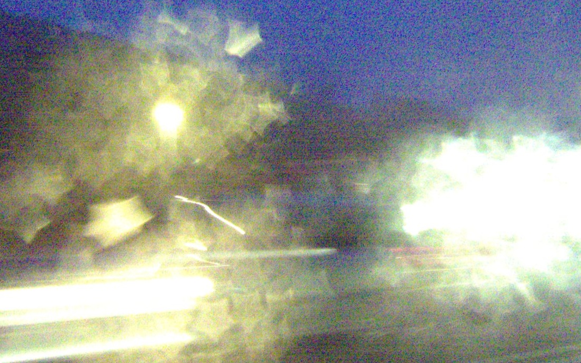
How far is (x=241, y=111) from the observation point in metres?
40.5

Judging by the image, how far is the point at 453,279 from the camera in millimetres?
5518

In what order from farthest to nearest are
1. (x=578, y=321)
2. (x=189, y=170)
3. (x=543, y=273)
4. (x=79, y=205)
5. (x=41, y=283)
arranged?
(x=189, y=170) → (x=79, y=205) → (x=543, y=273) → (x=41, y=283) → (x=578, y=321)

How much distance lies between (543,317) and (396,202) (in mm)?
2608

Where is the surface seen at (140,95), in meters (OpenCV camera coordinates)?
(-10.84, -5.96, 37.12)

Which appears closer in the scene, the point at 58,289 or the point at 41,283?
the point at 58,289

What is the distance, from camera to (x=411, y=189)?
570 cm

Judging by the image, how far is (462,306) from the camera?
5658 millimetres

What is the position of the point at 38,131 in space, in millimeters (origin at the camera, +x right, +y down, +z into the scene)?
(-17486, -3305, 35224)

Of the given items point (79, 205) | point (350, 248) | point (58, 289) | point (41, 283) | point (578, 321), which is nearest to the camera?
point (350, 248)

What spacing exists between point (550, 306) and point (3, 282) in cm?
770

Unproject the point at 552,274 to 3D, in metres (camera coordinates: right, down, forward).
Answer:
(4.81, 1.65, 9.74)

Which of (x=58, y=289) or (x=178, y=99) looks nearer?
(x=58, y=289)

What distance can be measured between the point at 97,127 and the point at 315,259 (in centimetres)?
3251

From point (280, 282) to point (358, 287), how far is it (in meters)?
0.88

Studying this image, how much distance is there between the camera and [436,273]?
548 cm

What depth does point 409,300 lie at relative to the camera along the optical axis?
5227 mm

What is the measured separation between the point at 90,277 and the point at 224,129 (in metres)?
35.4

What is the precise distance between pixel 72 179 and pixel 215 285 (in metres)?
37.8

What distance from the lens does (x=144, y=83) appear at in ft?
121

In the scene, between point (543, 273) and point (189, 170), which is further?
point (189, 170)

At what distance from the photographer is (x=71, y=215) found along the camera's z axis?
129 ft

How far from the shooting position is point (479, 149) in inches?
1472
